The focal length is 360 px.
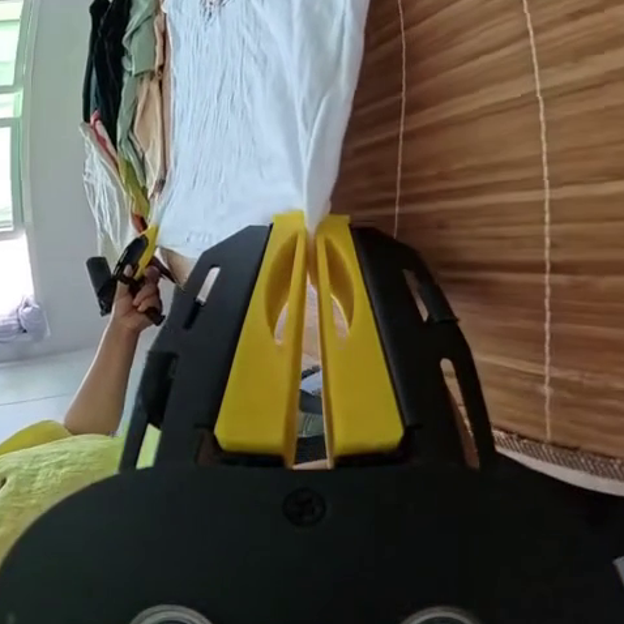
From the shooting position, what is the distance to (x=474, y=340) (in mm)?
140

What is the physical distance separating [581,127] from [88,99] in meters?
1.38

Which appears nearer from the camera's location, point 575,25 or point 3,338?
point 575,25

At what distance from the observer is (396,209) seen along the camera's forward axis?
0.17 meters

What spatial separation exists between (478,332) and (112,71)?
1.03 m

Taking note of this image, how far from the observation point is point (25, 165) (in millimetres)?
1638

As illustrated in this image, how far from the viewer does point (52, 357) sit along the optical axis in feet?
6.48

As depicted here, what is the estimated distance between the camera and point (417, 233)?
15.6 cm

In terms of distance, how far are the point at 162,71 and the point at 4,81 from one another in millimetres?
1843

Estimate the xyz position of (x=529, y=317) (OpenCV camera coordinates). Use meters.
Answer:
(0.076, 0.005, 0.116)

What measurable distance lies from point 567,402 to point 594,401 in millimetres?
11

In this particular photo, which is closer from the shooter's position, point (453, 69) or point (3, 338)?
point (453, 69)

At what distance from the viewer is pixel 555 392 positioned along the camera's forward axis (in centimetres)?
11.4

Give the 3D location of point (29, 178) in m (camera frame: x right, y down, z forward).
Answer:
(-1.688, -0.696, 1.674)

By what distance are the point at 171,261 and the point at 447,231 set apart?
597 millimetres

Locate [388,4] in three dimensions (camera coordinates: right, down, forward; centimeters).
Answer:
(4.2, -16.1, 14.5)

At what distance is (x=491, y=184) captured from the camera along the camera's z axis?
0.397ft

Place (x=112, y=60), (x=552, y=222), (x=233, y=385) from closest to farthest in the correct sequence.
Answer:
(x=233, y=385), (x=552, y=222), (x=112, y=60)

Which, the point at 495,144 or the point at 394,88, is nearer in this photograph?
the point at 495,144

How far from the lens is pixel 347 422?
0.07 m

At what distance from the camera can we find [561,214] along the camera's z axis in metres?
0.10

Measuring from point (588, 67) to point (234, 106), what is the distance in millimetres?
350

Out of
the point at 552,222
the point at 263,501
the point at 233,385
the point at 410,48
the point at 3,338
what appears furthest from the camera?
the point at 3,338
